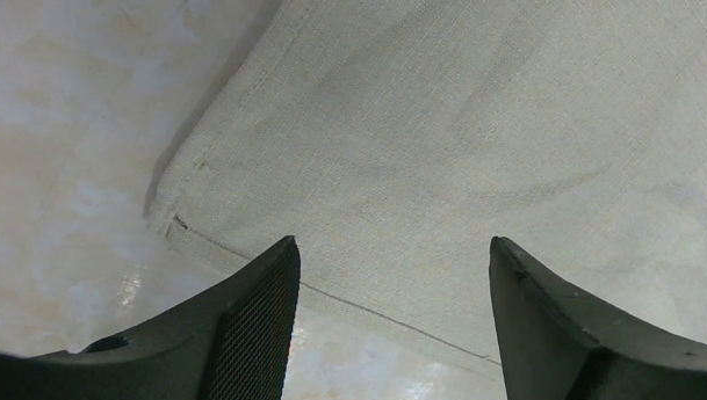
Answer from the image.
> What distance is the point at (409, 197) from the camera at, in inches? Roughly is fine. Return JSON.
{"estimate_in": 9}
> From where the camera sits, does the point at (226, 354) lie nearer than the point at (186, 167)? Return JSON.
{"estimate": true}
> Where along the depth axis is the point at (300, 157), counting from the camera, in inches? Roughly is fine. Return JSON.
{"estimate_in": 8}
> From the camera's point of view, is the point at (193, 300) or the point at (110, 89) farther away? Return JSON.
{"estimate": "point at (110, 89)"}
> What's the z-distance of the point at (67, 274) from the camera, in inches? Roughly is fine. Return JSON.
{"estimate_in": 8}
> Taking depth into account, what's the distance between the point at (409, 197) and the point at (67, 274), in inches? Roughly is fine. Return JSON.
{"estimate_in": 6}
